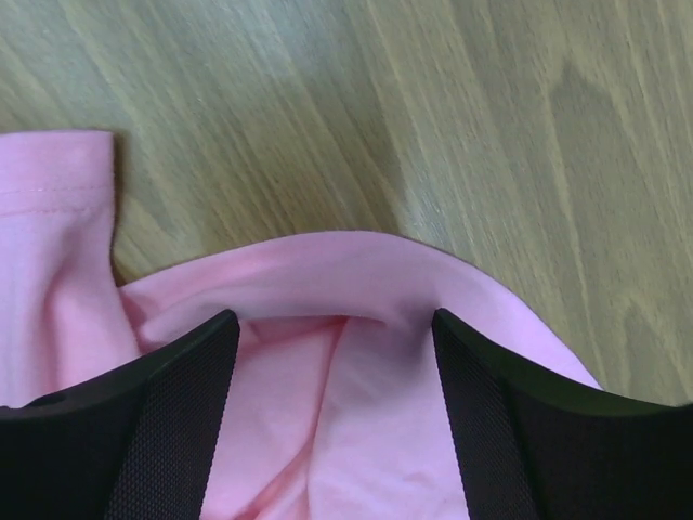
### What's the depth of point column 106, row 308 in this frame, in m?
0.145 m

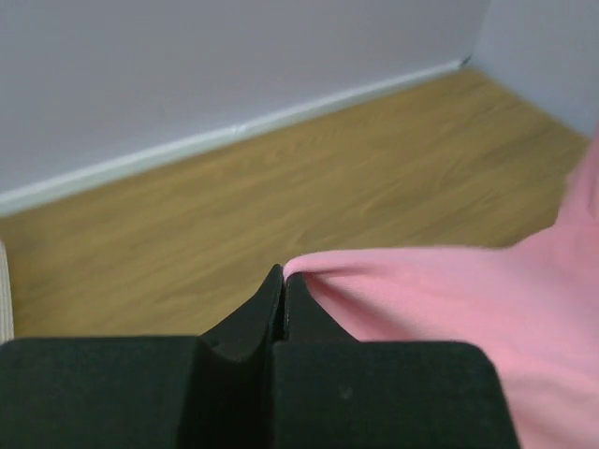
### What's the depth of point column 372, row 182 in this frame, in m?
0.517 m

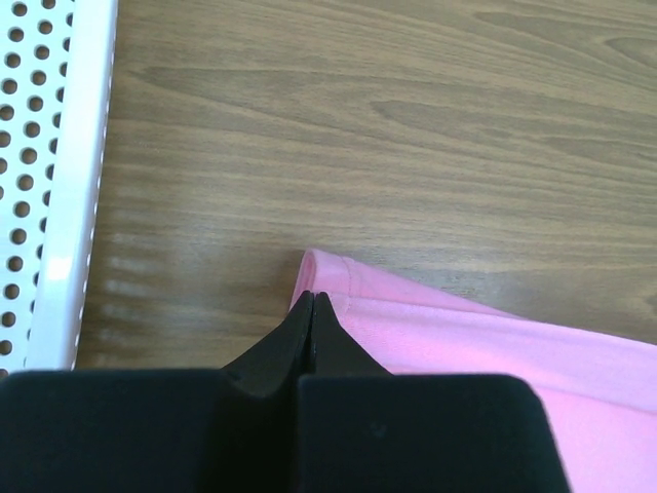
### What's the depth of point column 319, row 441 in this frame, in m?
0.031 m

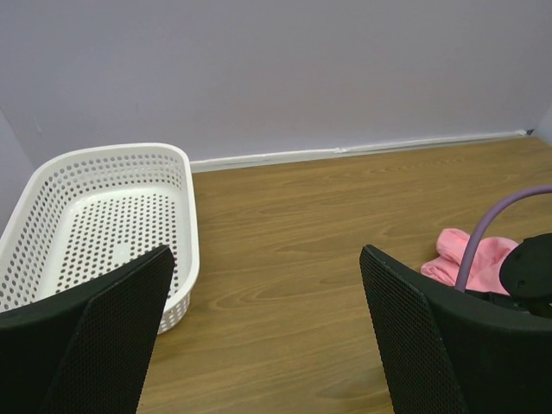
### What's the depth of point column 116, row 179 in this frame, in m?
0.611 m

